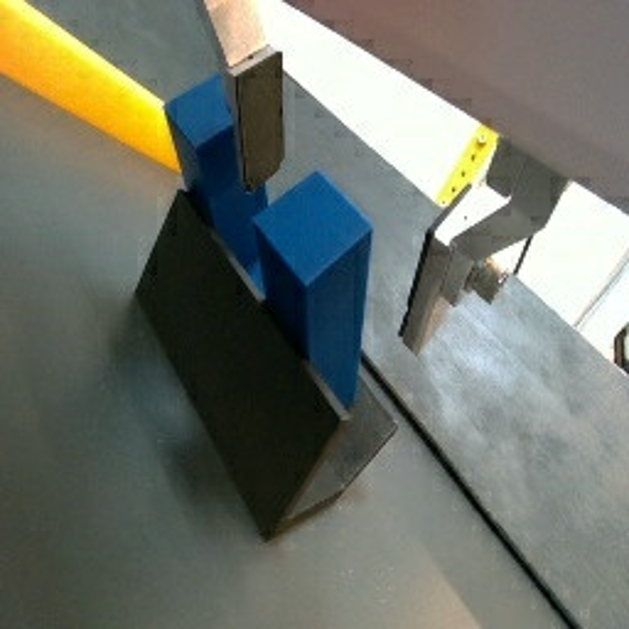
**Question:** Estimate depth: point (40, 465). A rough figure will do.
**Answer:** about 11 cm

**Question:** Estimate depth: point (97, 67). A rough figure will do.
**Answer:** about 31 cm

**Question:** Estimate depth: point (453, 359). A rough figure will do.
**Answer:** about 38 cm

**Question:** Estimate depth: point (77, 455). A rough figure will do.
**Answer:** about 12 cm

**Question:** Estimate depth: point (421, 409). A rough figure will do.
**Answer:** about 35 cm

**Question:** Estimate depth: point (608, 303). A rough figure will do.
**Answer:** about 46 cm

